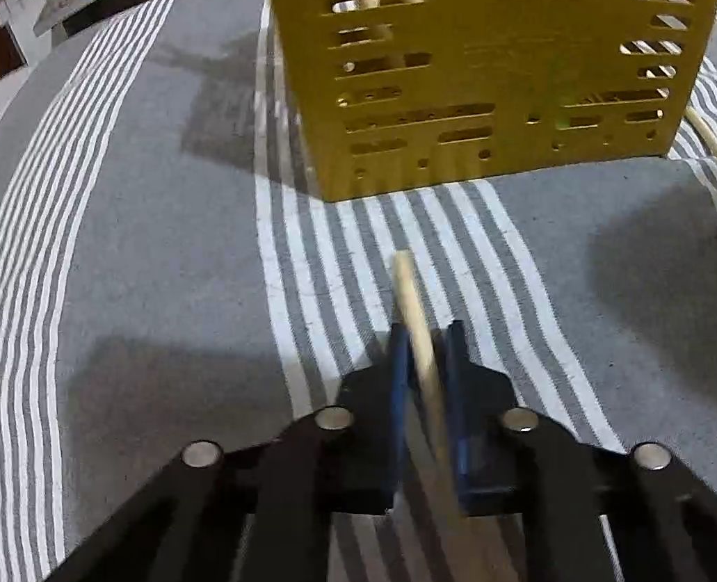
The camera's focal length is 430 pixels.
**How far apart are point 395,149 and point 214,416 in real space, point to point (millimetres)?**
102 mm.

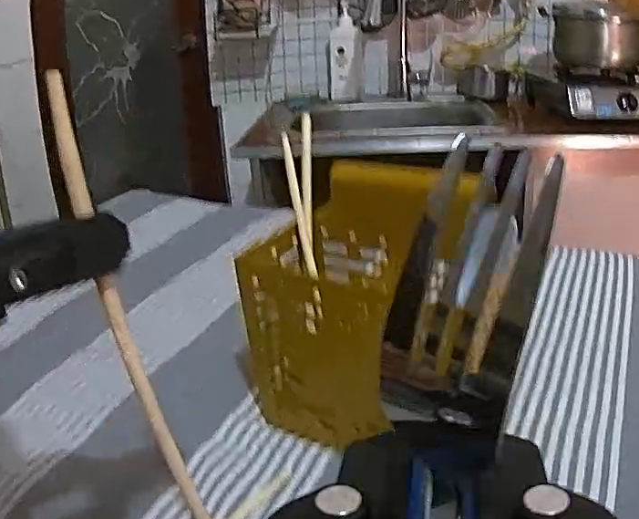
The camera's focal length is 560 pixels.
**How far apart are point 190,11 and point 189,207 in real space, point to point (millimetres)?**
1047 mm.

